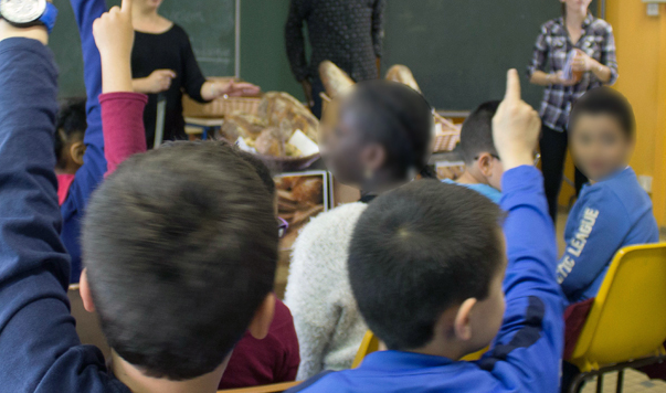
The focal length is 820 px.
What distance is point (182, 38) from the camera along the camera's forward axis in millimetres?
3549

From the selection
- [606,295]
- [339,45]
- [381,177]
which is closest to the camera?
[381,177]

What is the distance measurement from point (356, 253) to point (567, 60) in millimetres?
3910

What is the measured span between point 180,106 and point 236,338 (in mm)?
3096

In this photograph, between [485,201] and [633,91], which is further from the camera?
[633,91]

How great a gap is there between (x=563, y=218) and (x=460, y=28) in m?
1.60

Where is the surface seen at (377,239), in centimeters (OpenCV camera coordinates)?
(6, 6, 109)

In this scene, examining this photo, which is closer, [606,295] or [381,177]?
[381,177]

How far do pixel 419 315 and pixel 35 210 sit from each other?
0.55 metres

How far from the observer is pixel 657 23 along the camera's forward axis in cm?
588

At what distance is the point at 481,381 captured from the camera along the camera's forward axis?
1065mm

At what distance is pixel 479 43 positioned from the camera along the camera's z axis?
240 inches

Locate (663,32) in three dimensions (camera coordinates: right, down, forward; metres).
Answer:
(2.32, -1.16, 5.86)

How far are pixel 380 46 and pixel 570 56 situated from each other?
1.14m

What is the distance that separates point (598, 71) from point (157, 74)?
2257 millimetres

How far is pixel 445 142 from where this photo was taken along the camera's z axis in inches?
73.3

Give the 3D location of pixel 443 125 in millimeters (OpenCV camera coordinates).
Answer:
(246, -160, 1849)

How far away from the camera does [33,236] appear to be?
0.69m

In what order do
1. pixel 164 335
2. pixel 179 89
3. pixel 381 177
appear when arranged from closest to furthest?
pixel 164 335
pixel 381 177
pixel 179 89

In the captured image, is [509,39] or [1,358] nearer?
[1,358]

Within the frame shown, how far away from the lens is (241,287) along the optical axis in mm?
607

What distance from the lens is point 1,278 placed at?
25.8 inches

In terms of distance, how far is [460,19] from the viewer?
6035 mm
